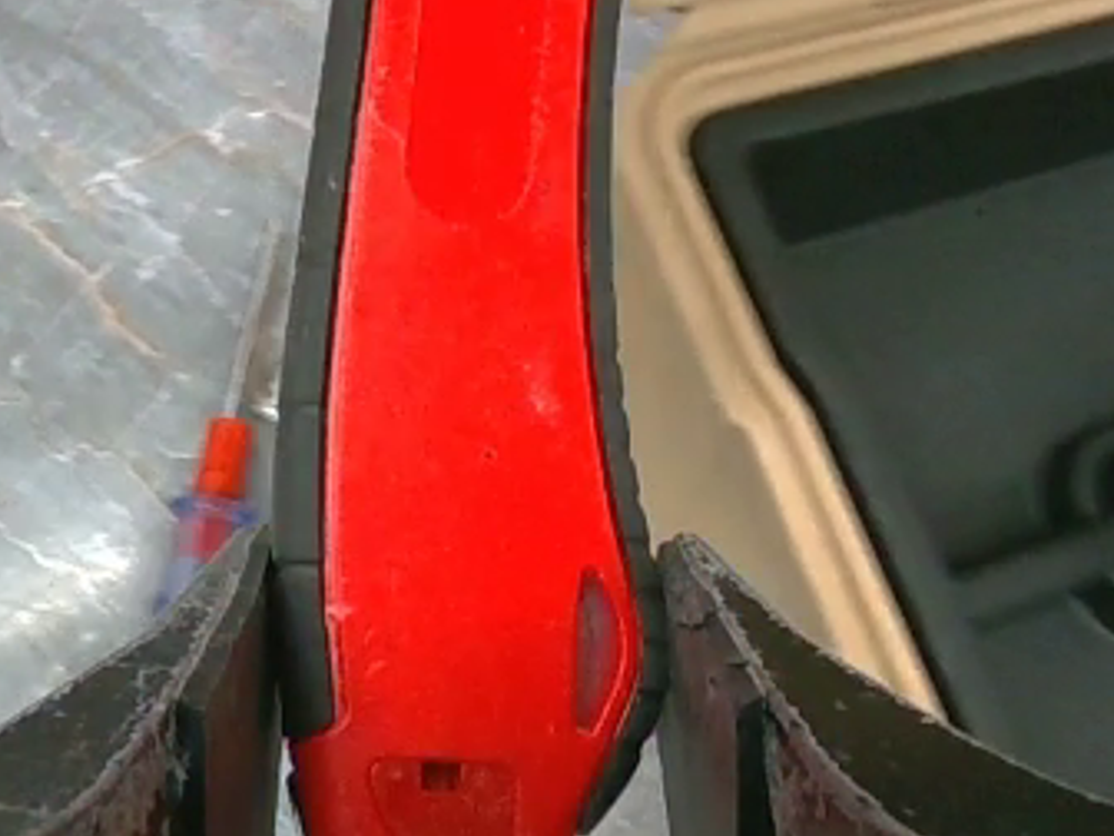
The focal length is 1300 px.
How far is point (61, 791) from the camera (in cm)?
7.9
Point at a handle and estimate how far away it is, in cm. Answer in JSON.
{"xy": [472, 655], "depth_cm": 12.7}
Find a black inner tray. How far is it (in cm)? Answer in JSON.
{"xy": [1016, 247], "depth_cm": 30.3}
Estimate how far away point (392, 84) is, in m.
0.13
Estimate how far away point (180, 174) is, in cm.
41.4
